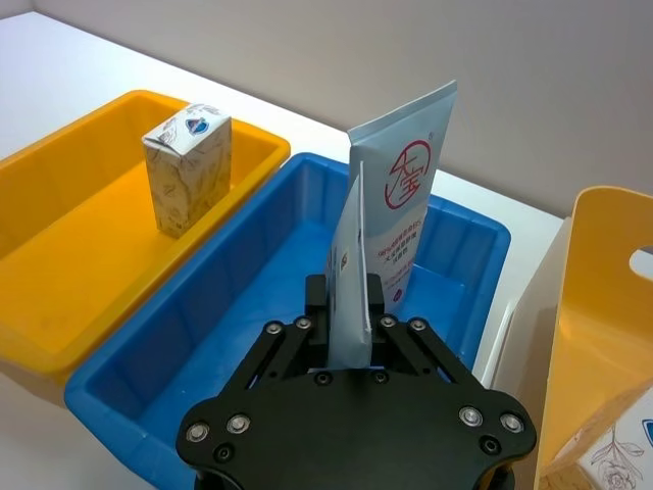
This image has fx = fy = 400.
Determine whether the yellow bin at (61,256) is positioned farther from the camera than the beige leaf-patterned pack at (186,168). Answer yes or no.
Yes
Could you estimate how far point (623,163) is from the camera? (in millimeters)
325 mm
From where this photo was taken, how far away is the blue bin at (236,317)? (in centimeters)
29.2 cm
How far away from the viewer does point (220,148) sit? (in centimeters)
29.8 cm
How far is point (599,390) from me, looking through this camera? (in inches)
11.0 in
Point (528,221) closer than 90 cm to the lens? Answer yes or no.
Yes
